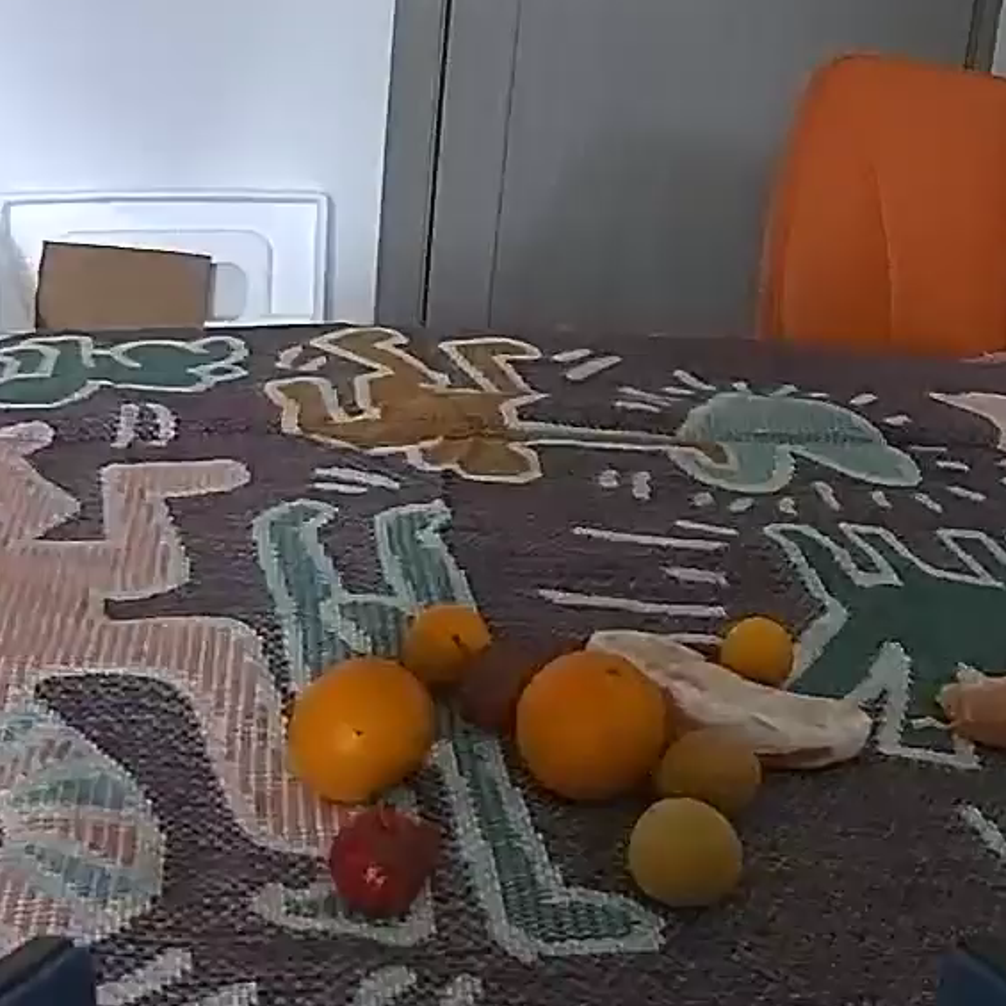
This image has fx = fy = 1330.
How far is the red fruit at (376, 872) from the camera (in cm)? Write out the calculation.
True span ≈ 2.7 cm
Edge pixels: (360, 914), (401, 810)
Span in the image = √((401 - 360)² + (914 - 810)²) = 112 px
Distance from the camera = focal length · true span / span in the image = 1330 · 2.7 / 112 = 32.1 cm
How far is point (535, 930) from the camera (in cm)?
31.2
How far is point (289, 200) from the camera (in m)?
1.754
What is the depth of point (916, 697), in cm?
41.6
